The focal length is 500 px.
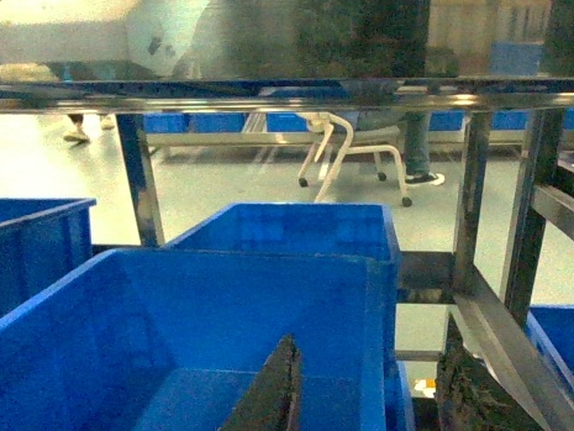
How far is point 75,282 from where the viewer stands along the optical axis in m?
0.52

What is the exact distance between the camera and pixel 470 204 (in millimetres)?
944

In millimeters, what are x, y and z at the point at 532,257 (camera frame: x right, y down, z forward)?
(462, 79, 898)

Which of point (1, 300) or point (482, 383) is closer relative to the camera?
point (482, 383)

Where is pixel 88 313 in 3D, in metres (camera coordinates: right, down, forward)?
(-0.213, 0.106, 0.543)

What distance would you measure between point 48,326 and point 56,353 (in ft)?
0.10

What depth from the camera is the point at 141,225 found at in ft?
3.44

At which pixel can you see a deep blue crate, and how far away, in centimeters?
(167, 353), 62.7 centimeters

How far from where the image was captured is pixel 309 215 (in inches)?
39.77

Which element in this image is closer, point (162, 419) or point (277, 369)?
point (277, 369)

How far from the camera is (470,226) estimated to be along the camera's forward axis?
37.46 inches

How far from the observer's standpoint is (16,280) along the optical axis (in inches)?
33.85

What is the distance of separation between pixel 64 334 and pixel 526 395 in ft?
1.76

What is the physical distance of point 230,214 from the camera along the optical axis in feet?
3.22

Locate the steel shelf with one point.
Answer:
(291, 16)

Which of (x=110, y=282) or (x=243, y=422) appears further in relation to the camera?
(x=110, y=282)

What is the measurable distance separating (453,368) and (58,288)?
482mm

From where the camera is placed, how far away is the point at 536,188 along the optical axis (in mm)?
828
